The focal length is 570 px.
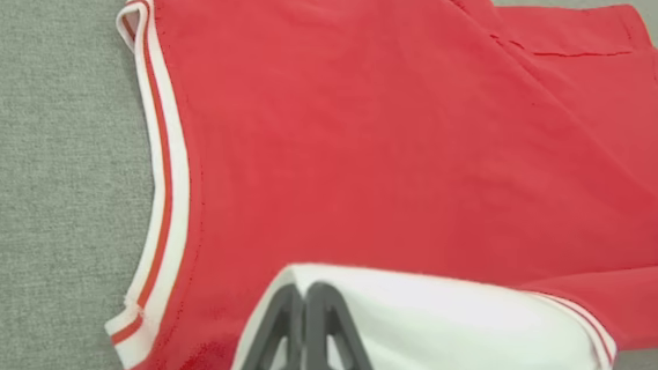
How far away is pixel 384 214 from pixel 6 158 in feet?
0.516

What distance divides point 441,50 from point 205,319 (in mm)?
200

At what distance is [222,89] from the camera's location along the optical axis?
25.6 cm

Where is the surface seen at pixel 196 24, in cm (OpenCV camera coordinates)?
(-6.2, -7.3, 26.4)

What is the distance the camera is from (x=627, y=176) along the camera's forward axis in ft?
1.074

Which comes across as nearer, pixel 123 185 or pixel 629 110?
pixel 123 185

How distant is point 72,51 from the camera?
9.71 inches

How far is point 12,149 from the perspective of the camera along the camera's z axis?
0.213m

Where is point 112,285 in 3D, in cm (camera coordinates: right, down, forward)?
(-8.0, 3.7, 20.0)

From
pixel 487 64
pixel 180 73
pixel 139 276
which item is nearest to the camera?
pixel 139 276

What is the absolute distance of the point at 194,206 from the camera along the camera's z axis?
221 mm

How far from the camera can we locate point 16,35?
0.241 metres

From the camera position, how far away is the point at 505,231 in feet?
0.905

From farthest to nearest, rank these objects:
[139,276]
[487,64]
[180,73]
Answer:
1. [487,64]
2. [180,73]
3. [139,276]

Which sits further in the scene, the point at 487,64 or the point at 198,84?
the point at 487,64

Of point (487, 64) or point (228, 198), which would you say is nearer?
point (228, 198)

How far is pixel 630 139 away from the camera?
1.184ft

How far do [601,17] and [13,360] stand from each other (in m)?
0.431

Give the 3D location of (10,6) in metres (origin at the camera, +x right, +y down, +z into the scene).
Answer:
(-0.142, -0.080, 0.249)

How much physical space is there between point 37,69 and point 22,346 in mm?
119

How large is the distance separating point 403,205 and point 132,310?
0.129 m

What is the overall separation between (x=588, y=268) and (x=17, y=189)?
0.855 ft

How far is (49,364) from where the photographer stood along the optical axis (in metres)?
0.180
